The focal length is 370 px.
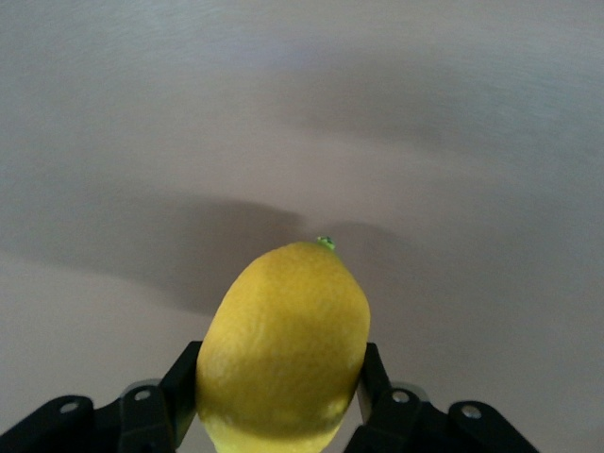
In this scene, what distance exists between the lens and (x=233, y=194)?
17.9cm

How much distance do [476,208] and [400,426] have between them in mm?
119

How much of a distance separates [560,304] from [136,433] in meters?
0.214

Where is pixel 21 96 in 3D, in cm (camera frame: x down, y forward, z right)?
(-6.0, 16.3, -12.7)

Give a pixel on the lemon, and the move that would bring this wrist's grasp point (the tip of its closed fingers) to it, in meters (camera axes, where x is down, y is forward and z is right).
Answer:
(284,347), offset (-0.026, -0.052, 0.004)

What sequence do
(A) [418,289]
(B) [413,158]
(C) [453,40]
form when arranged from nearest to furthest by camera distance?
1. (C) [453,40]
2. (B) [413,158]
3. (A) [418,289]

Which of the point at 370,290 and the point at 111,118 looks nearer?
the point at 111,118

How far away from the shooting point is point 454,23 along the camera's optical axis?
0.476 ft

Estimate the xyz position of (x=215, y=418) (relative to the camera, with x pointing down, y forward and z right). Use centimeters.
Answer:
(5.9, 11.4, -2.8)

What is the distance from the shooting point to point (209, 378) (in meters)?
0.116

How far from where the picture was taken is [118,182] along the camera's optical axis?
7.01 inches

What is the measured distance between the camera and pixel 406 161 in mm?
170

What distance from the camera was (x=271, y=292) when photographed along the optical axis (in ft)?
0.402

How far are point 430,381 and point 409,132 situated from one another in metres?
0.156

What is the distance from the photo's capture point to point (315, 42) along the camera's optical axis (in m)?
0.150

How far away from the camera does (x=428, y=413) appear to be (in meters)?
0.110

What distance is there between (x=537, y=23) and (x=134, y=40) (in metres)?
0.164

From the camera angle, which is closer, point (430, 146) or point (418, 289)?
point (430, 146)
